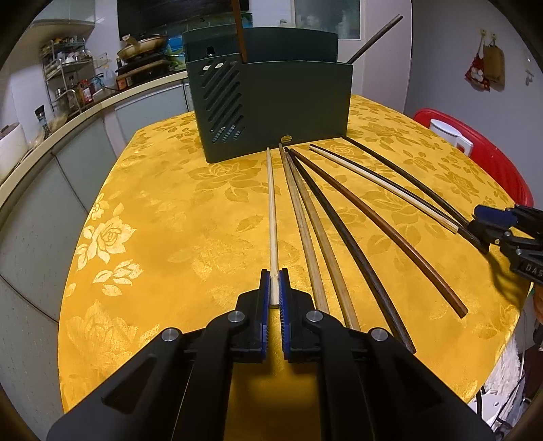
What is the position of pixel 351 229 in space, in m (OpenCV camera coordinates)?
(0.063, 0.003, 0.157)

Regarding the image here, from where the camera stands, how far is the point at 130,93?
25.97 inches

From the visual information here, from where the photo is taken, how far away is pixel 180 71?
0.71 meters

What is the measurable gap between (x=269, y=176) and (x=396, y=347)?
0.619 ft

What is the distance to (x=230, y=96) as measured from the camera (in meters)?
0.19

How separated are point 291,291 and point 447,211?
199 mm

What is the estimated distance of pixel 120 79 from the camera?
67.1 cm

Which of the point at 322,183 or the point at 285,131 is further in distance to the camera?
the point at 285,131

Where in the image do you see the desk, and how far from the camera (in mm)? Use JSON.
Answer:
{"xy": [163, 244], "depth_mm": 156}

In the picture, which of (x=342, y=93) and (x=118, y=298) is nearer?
(x=118, y=298)

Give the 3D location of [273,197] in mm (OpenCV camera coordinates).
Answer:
(2, -25, 186)

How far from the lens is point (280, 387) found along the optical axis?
0.09m

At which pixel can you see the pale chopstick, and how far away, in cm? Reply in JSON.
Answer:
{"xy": [272, 210], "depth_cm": 17.4}

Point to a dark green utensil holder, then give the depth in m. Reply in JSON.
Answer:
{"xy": [272, 112], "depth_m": 0.221}

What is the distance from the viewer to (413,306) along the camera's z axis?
0.11 m

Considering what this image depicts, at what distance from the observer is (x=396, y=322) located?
99 mm

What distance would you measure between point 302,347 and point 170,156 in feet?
0.97

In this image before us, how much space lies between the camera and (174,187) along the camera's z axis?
0.21 meters

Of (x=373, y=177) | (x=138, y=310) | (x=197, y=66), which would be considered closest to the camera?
(x=138, y=310)

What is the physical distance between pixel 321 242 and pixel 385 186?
0.350ft
